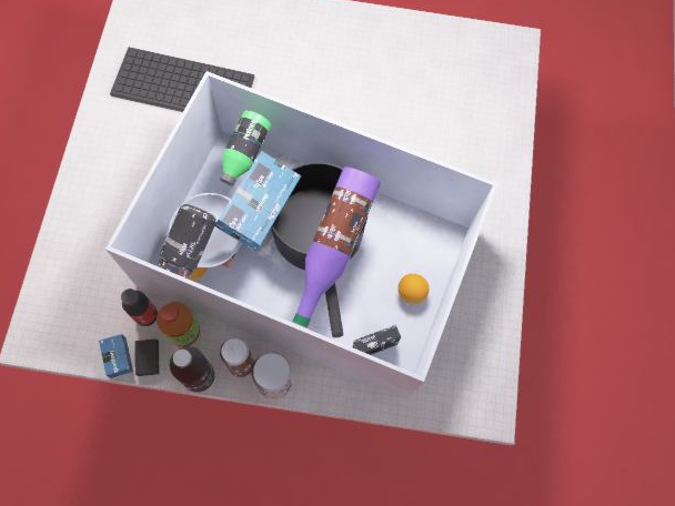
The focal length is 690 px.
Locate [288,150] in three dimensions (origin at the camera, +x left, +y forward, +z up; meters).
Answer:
(0.107, 1.509, 0.223)

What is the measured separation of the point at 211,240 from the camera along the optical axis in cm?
138.3

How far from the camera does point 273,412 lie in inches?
76.86

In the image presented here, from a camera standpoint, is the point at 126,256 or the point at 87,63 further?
the point at 87,63

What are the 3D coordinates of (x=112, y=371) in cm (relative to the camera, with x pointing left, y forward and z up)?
(43.2, 134.0, -22.8)

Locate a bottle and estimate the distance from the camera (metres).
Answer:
(139, 307), 1.308 metres

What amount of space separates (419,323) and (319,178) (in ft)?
1.211

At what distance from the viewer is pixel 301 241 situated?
57.87 inches

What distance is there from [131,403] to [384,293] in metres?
0.908

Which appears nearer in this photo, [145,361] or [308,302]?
[308,302]

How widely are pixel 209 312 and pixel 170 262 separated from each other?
0.161m

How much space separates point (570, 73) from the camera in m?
2.362

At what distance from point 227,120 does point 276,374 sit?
1.869ft

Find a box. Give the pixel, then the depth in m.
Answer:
(258, 201), 1.319 m

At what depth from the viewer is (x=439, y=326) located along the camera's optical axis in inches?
48.16

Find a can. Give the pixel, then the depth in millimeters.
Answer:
[272,375], 1271 millimeters

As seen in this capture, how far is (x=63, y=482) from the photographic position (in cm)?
187.3

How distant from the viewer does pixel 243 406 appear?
6.413 ft

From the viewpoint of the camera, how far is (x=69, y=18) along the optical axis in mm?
2370

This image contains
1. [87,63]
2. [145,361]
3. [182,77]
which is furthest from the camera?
[87,63]
